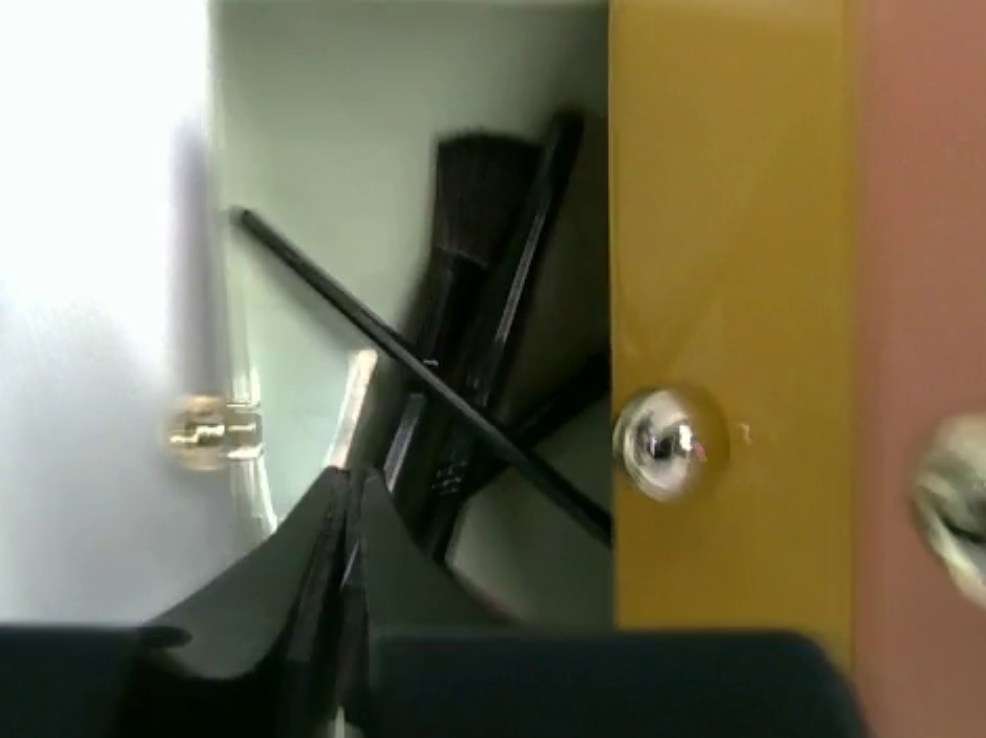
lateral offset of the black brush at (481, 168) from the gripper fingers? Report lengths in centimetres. right 3.3 centimeters
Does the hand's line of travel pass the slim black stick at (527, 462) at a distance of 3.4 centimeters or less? no
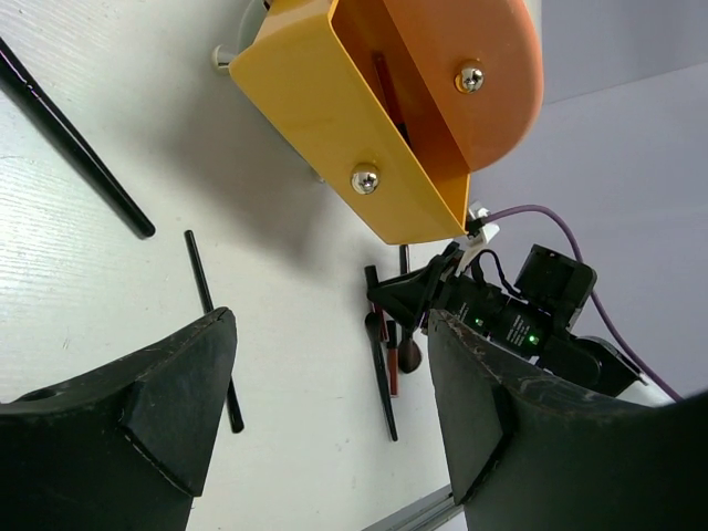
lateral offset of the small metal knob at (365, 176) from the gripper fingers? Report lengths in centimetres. right 1.8 centimeters
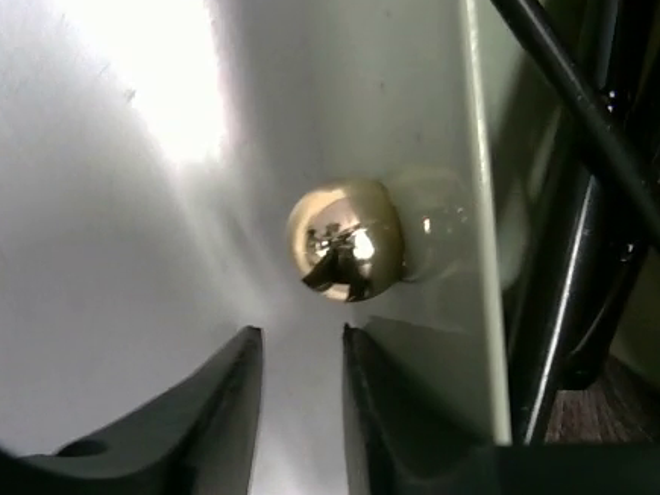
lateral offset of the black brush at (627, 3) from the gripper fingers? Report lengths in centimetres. right 7.8 centimeters
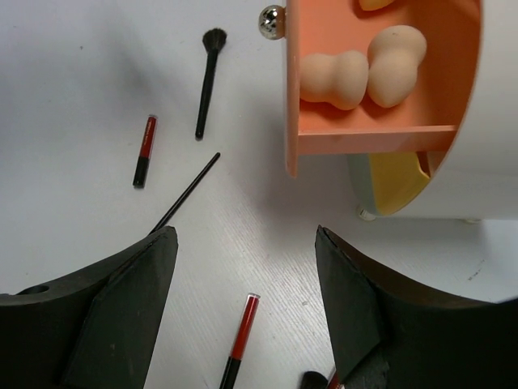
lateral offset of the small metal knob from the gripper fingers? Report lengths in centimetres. right 1.5 centimeters
